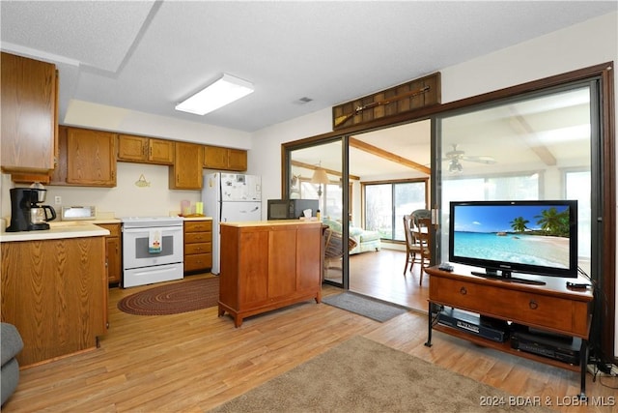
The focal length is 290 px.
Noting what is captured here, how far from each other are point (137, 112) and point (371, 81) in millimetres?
3511

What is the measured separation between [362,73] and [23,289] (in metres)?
3.47

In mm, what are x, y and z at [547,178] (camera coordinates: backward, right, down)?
(-2410, 1991, -233)

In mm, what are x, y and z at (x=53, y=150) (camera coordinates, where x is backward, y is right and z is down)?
(-2424, -2140, -469)

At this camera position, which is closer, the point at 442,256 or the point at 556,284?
the point at 556,284

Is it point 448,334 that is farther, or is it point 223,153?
point 223,153

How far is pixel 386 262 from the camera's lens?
6.09m

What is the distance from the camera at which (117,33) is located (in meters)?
2.10

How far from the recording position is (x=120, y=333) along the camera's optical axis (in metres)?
2.68

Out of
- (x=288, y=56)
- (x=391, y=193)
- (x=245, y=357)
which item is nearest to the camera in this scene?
(x=245, y=357)

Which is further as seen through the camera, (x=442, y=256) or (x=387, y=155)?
(x=387, y=155)

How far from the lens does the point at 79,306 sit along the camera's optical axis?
230 centimetres

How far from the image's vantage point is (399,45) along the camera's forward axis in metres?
2.55

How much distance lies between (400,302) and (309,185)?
7.49 ft

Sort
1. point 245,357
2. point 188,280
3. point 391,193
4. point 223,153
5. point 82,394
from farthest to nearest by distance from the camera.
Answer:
point 391,193, point 223,153, point 188,280, point 245,357, point 82,394

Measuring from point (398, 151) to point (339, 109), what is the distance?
2.58 metres

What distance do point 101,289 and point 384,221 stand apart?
7324mm

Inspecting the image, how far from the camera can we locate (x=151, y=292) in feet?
12.9

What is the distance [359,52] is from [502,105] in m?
1.42

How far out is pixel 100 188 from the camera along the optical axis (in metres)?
4.56

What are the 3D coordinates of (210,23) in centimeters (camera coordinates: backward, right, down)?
(-224, -76, -141)

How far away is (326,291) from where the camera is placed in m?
4.04

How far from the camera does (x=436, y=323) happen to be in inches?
101
